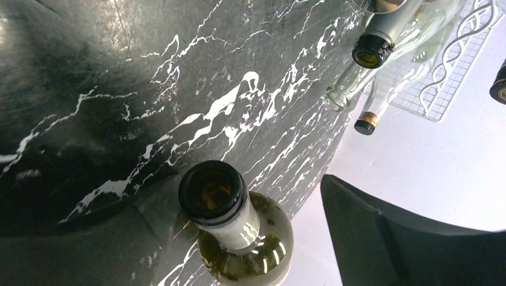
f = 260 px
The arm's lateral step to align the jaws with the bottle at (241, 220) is 4 millimeters to the left.
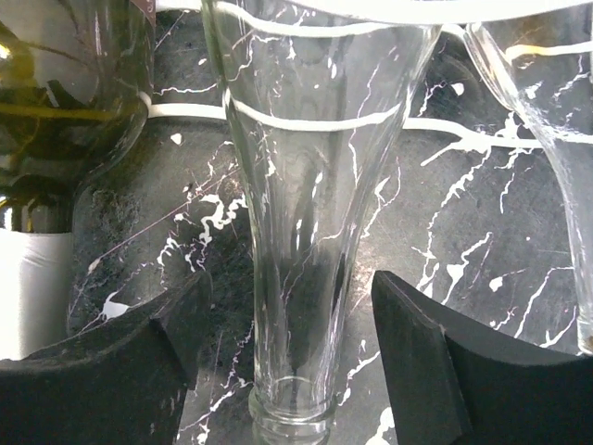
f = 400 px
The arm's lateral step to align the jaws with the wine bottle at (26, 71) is 64 millimeters to the left.
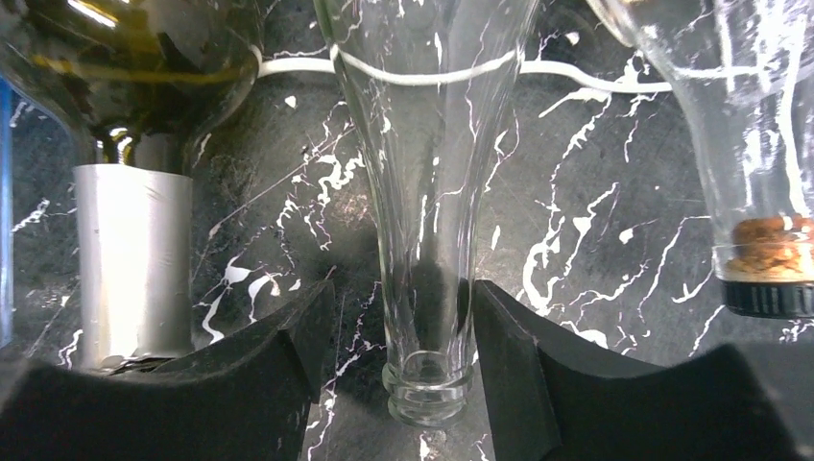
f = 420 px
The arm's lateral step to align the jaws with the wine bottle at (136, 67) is 68 millimeters to the left.
